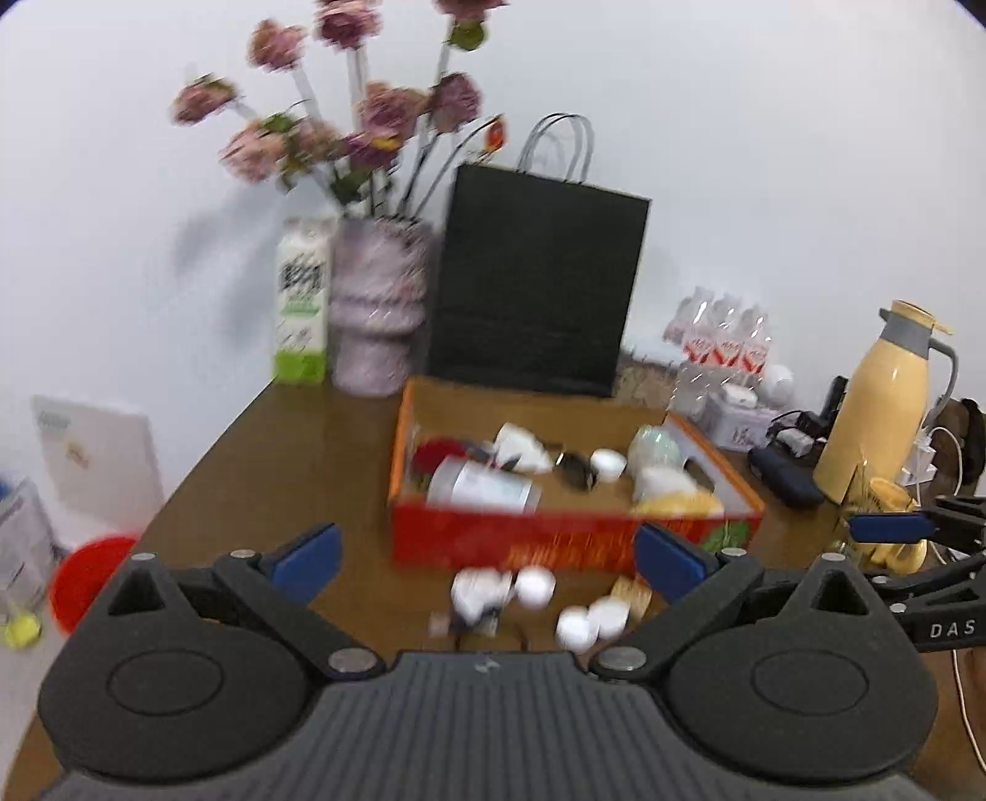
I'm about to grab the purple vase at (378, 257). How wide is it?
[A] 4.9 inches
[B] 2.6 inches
[A]

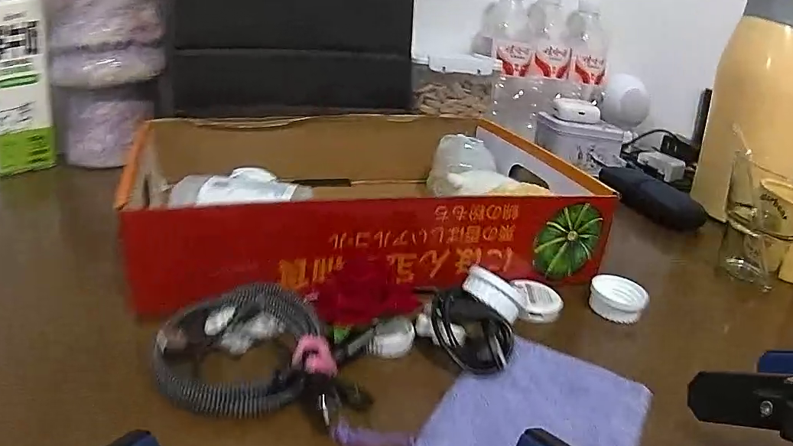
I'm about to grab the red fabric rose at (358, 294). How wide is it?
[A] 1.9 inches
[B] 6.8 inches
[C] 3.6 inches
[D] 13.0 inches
[A]

